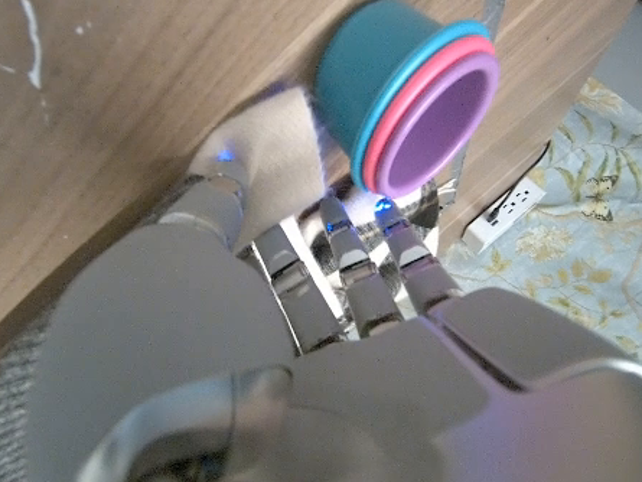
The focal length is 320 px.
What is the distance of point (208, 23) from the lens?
102mm

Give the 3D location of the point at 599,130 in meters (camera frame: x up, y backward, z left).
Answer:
(0.190, -0.661, -0.525)

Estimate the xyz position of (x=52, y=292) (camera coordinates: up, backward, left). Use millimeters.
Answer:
(-21, -130, 117)

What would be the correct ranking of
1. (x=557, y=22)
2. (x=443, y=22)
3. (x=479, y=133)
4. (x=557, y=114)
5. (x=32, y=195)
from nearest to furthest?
(x=32, y=195) → (x=443, y=22) → (x=557, y=22) → (x=479, y=133) → (x=557, y=114)

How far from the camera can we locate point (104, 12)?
0.083 m

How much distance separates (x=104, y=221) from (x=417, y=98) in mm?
128

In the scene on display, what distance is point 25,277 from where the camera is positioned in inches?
4.63

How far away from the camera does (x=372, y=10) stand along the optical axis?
0.131 metres

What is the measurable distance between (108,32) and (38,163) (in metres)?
0.044

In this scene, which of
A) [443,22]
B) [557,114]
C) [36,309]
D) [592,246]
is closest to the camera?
[36,309]

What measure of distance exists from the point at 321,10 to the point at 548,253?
69.7 centimetres

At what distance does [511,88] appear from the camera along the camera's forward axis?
0.296 meters

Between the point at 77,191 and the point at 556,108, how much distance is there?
51.8cm

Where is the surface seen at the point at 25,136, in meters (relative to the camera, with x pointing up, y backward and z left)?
(0.028, -0.089, 0.087)

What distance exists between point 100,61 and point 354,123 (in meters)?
0.085

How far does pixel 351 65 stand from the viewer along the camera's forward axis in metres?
0.128

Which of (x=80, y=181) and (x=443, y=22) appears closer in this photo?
(x=80, y=181)

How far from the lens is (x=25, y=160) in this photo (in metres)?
0.093

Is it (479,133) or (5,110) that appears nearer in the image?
(5,110)

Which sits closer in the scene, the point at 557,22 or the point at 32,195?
the point at 32,195

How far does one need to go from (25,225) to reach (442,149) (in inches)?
6.82

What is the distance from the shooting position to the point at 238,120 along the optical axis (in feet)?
0.416

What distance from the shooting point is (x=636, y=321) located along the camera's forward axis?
23.08 inches
